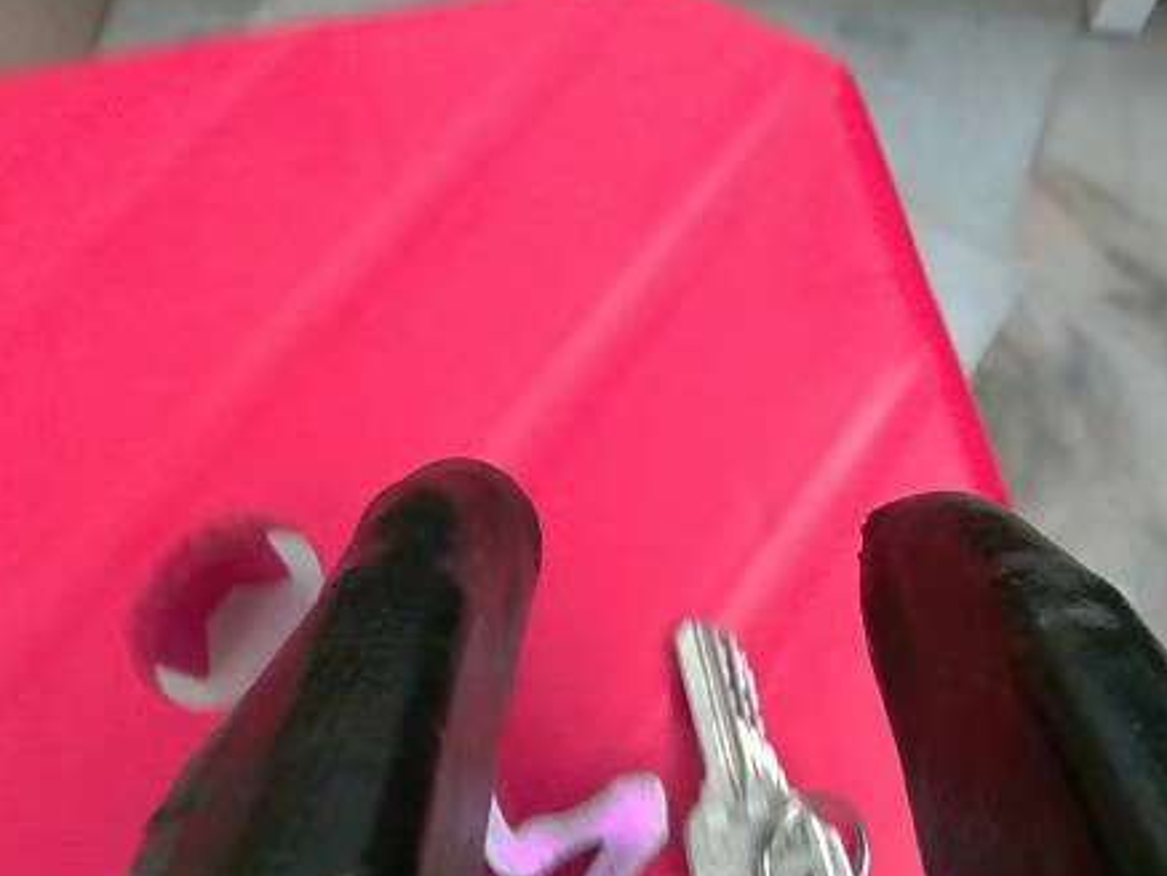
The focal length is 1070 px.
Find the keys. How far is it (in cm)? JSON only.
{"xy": [759, 850], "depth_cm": 13.6}
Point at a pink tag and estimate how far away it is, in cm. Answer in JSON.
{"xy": [615, 821], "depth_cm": 13.8}
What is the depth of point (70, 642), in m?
0.155
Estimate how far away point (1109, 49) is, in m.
0.790
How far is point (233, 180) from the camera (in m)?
0.193
